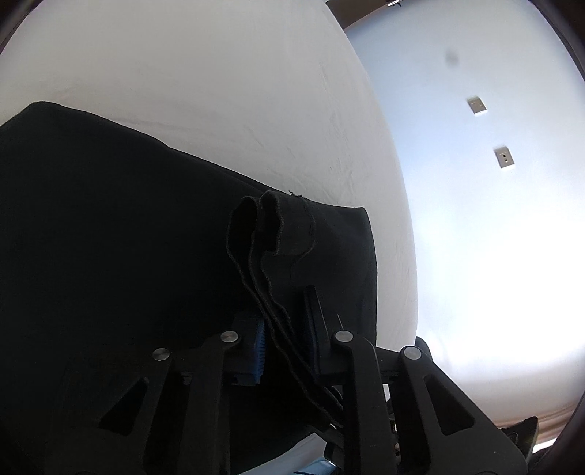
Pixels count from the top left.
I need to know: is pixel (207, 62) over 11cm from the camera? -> yes
